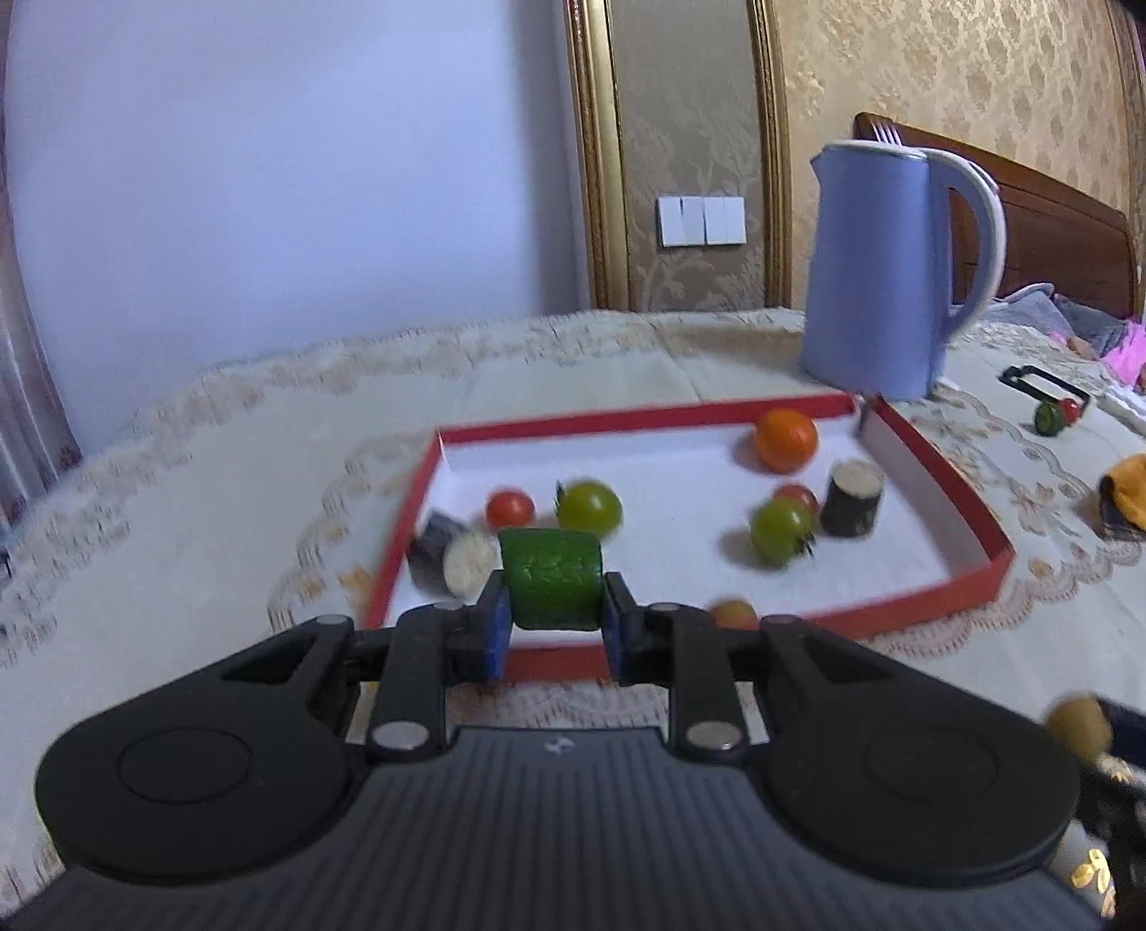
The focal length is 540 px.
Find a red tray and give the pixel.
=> (953, 473)
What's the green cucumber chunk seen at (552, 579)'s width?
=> 2.5 cm
